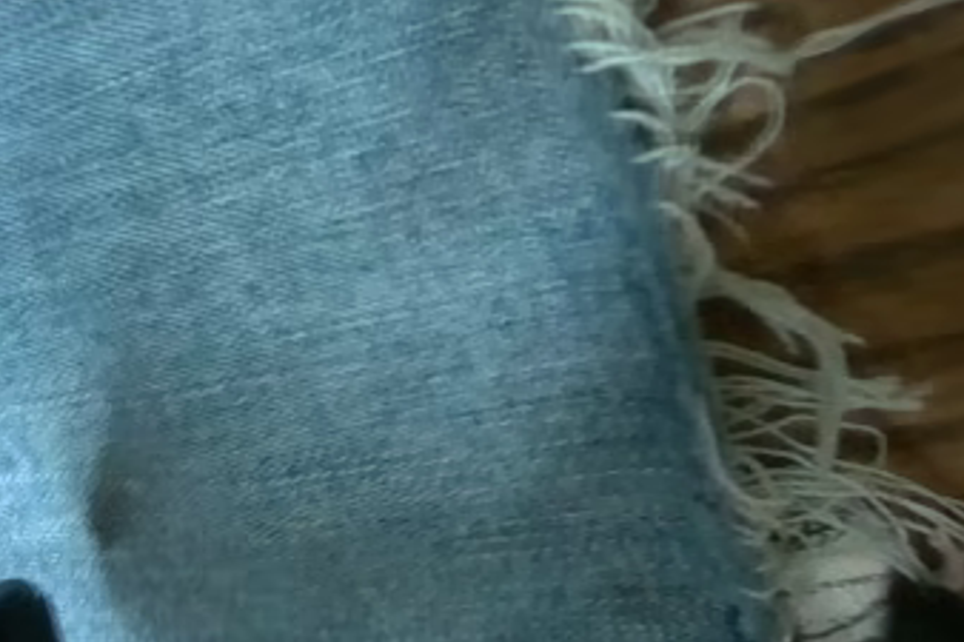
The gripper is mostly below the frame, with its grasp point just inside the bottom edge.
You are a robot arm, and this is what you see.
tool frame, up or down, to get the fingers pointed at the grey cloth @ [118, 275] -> up
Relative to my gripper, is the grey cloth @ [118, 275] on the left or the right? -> left
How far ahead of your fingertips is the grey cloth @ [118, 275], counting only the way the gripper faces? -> about 1.6 cm
